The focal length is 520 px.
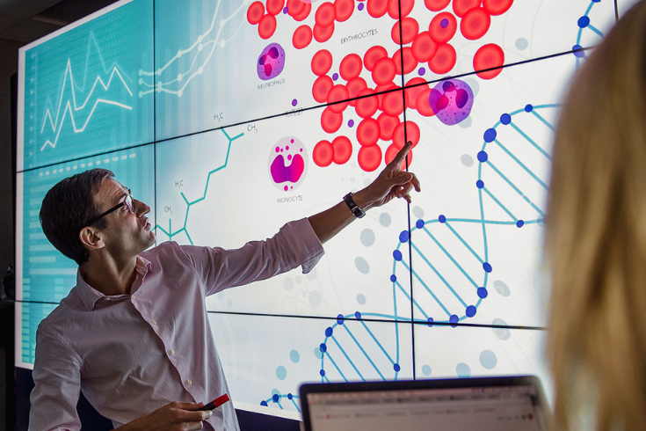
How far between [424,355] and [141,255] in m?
1.00

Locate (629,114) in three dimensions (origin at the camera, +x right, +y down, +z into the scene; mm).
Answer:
(219, -72, 373)

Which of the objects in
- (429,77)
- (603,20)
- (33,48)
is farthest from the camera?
(33,48)

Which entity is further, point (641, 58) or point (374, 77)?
point (374, 77)

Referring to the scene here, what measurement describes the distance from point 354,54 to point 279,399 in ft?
4.53

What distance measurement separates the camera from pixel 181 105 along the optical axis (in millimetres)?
2500

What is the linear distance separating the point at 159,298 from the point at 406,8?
4.15 ft

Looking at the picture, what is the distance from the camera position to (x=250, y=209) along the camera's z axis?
2.22 metres

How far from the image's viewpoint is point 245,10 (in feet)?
7.42

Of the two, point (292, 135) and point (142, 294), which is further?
point (292, 135)

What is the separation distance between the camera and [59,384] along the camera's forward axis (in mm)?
1464

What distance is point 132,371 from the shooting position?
1553 millimetres

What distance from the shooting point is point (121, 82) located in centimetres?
279

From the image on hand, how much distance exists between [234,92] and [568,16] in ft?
4.46

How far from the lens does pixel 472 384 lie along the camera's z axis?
26.5 inches

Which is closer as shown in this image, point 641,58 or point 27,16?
point 641,58

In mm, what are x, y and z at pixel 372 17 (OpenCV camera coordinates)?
(177, -711, 1876)

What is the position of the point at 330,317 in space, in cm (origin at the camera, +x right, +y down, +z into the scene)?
(3, 38, 198)

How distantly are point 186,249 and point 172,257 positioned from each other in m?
0.06

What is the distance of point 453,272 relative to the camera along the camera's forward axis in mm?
1669

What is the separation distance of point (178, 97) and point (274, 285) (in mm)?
1048

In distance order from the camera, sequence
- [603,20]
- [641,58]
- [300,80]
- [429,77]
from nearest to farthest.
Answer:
[641,58]
[603,20]
[429,77]
[300,80]

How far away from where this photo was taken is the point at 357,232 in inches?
74.8
